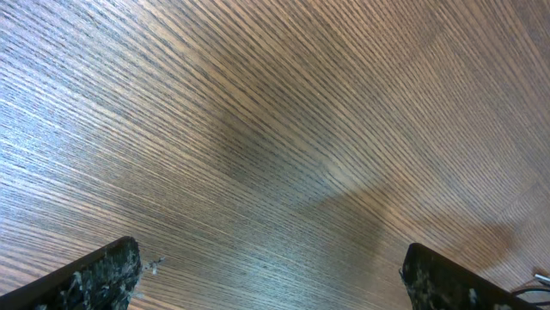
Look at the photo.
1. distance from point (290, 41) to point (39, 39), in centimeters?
9.8 centimeters
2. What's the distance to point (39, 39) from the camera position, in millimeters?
103 millimeters
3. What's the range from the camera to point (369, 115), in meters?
0.152 meters
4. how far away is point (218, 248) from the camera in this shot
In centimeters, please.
16.4 centimeters
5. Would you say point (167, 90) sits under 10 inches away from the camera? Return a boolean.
true
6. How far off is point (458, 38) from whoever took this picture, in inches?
5.8 inches
